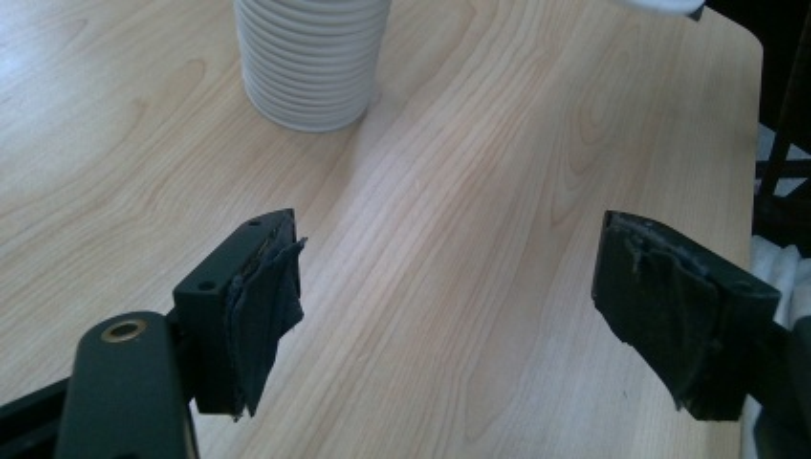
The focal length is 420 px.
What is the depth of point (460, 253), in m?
0.217
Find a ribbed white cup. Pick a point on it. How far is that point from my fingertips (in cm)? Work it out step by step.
Where the fingertips would meet: at (442, 237), depth ≈ 11.2 cm
Ribbed white cup: at (310, 41), depth ≈ 18.0 cm
Ahead = object depth - fingertip depth = 18.0 - 11.2 = 6.8 cm
Right of the fingertips ≈ -5.1 cm
Down from the fingertips ≈ -8.4 cm
Distance = √(ahead² + right² + down²) = √(6.8² + (-5.1)² + (-8.4)²) = 12.0 cm
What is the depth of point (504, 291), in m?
0.213
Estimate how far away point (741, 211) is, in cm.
28.6
